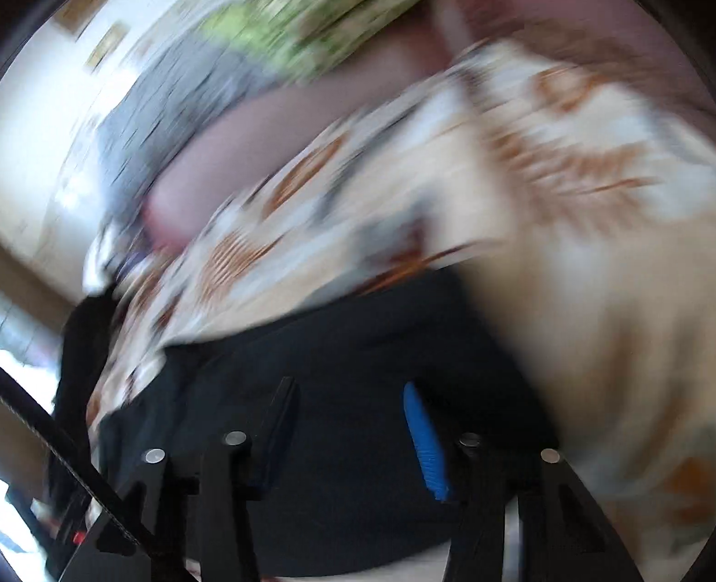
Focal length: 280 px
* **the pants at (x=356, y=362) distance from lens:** 14.9 centimeters
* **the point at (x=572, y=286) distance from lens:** 11.6 centimeters
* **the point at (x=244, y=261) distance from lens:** 32.2 centimeters
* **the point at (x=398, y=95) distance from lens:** 44.0 centimeters
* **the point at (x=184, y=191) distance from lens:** 51.7 centimeters
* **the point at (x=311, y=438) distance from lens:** 13.4 centimeters
